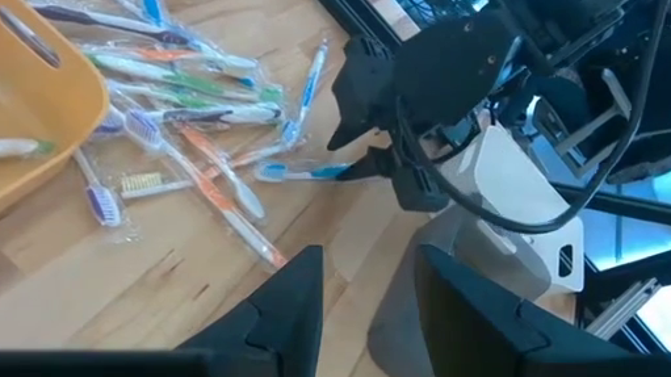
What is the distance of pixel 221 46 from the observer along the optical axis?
433 millimetres

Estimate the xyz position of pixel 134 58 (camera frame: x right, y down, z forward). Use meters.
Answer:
(-0.168, -0.109, 0.352)

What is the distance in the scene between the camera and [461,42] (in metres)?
0.255

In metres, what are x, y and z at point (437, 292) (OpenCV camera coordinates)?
(0.021, 0.021, 0.088)

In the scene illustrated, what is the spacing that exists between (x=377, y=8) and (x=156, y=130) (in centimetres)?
45.6

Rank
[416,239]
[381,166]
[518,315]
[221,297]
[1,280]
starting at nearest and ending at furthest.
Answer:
[518,315] → [1,280] → [221,297] → [381,166] → [416,239]

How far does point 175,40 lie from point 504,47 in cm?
29.1

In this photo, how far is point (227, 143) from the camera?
0.383 metres

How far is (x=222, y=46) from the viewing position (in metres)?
0.435

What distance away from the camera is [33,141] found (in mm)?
279

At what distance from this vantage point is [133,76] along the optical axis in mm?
345

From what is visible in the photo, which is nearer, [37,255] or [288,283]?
[288,283]

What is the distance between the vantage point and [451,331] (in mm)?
82

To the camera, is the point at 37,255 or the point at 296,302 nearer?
the point at 296,302

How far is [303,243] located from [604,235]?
3158 millimetres

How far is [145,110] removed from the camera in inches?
13.33

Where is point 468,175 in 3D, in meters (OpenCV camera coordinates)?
(0.145, -0.014, 0.464)

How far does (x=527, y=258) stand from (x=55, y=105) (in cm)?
45.7

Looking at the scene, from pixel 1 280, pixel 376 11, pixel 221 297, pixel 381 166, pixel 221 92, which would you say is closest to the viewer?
pixel 1 280

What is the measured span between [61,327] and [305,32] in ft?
1.352

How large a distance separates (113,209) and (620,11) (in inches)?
14.58

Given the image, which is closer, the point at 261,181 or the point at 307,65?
the point at 261,181

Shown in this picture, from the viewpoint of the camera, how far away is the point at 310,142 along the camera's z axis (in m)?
0.450
